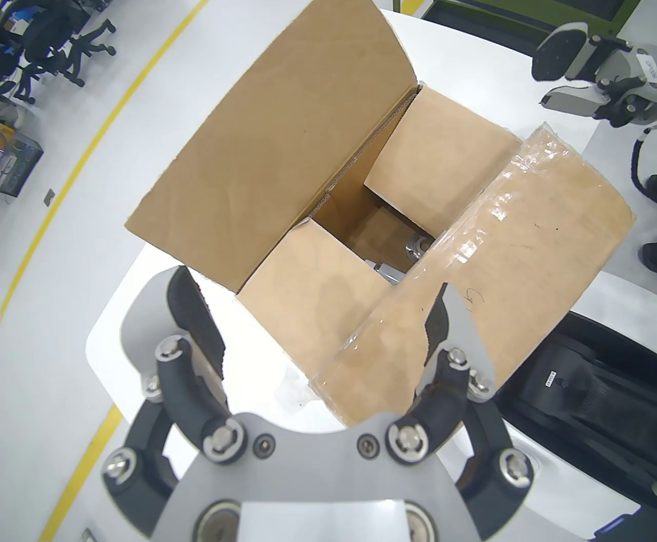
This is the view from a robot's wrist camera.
Camera-to-point (521,346) range?
0.187 m
Depth reading at the cardboard box @ (266,153)?
0.228 m
How far away from the viewer does point (335,408) sit?
0.213 m
how far point (335,408) from the cardboard box @ (266,153)
0.240 m
Could you check which is nearer to the camera, point (434,369) or point (237,37)?
point (434,369)
Would you say point (475,34) sits under 2 m away from the camera? Reply YES or NO.
YES
what depth is point (295,206) at
0.259 m
